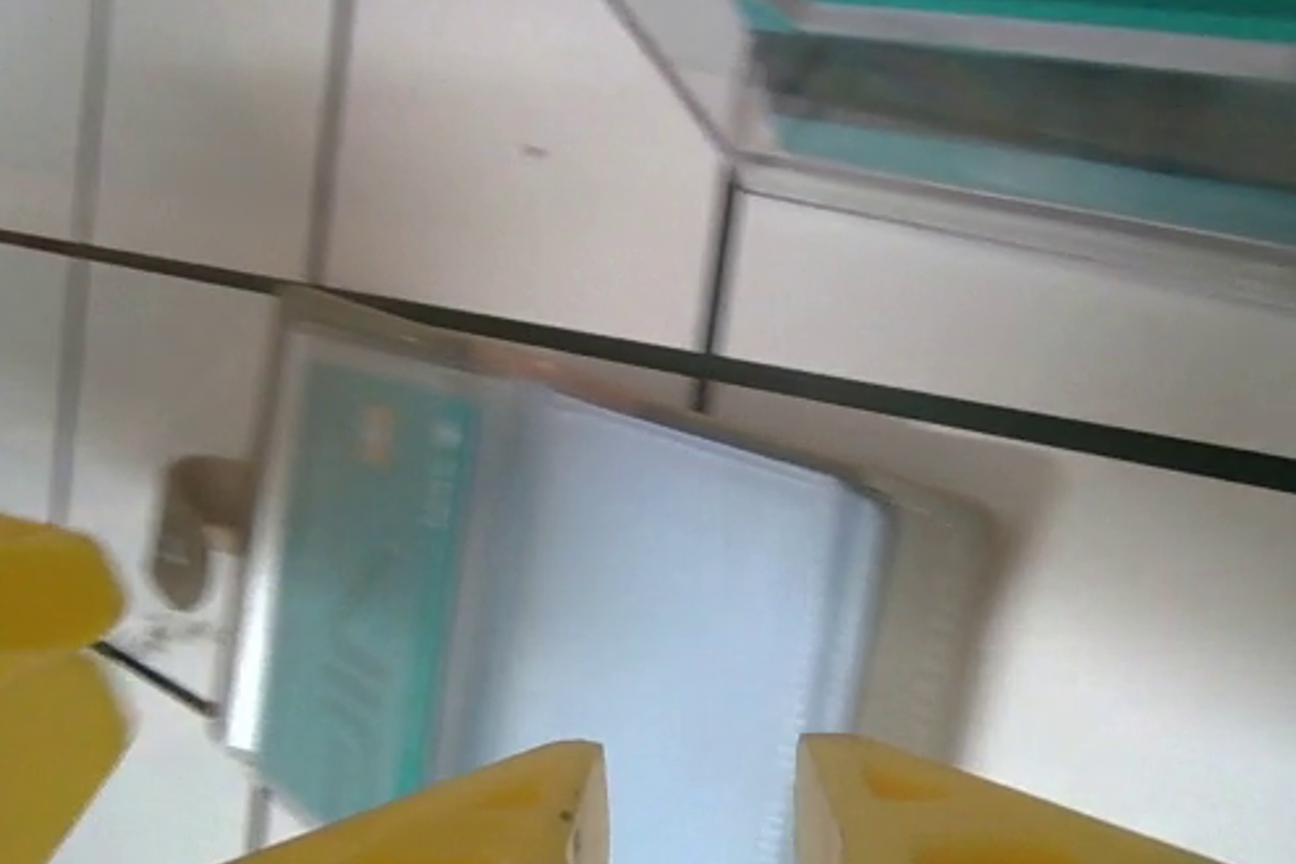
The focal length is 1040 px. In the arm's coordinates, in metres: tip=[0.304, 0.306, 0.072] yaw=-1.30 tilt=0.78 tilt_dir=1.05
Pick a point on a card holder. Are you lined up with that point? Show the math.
Card holder: pixel (629, 608)
Going straight down, the gripper lands at: (942, 679)
Offset right in the image ≈ -0.048 m
Offset up in the image ≈ 0.008 m
Image right, in the arm's axes = (cos(yaw), sin(yaw)) = (cos(-1.30), sin(-1.30)) = (0.267, -0.964)
Image up, in the arm's axes = (-sin(yaw), cos(yaw)) = (0.964, 0.267)
Move = offset right × image right + offset up × image up = -0.048 × (0.267, -0.964) + 0.008 × (0.964, 0.267) = (-0.005, 0.048) m
New position = tip + move = (0.304, 0.306) + (-0.005, 0.048) = (0.299, 0.354) m
Length of the move = √((-0.005)² + 0.048²) = 0.048 m
Lined up (within 0.02 m)? 0.048 ≥ 0.02, so no
